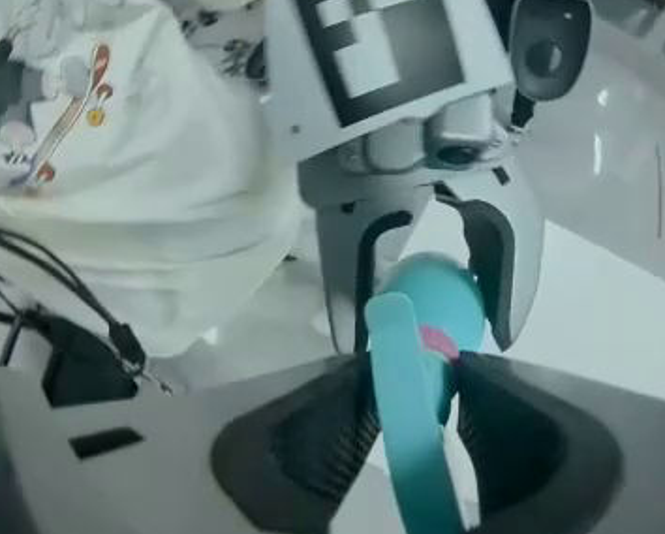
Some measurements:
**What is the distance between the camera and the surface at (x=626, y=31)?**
About 119.7 centimeters.

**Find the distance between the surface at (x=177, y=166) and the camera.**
About 25.7 centimeters.

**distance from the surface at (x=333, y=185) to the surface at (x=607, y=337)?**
About 71.3 centimeters.

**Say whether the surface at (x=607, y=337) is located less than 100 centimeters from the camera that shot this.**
Yes.

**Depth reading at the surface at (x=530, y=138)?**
About 142.9 centimeters.

